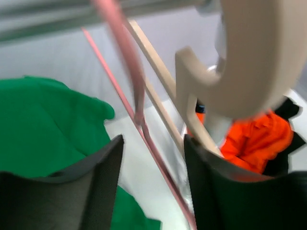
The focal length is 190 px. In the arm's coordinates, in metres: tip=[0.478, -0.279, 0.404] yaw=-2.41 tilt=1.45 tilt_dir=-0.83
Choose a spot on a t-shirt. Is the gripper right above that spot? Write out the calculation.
T-shirt: at (43, 125)
Spot straight below the gripper: (167, 205)
Offset right in the picture ≈ -0.152 m
Offset up in the picture ≈ 0.060 m
Picture right, in the arm's axes = (cos(yaw), sin(yaw)) = (cos(-2.41), sin(-2.41)) = (-0.744, -0.668)
Picture up, in the arm's axes = (-sin(yaw), cos(yaw)) = (0.668, -0.744)
Move = offset right · picture right + offset up · picture up = -0.152 · (-0.744, -0.668) + 0.060 · (0.668, -0.744) = (0.153, 0.057) m
New position = tip + move = (0.478, -0.279) + (0.153, 0.057) = (0.631, -0.222) m
Length of the move = √(0.153² + 0.057²) = 0.163 m
Lined up (within 0.02 m)? 0.163 ≥ 0.02, so no
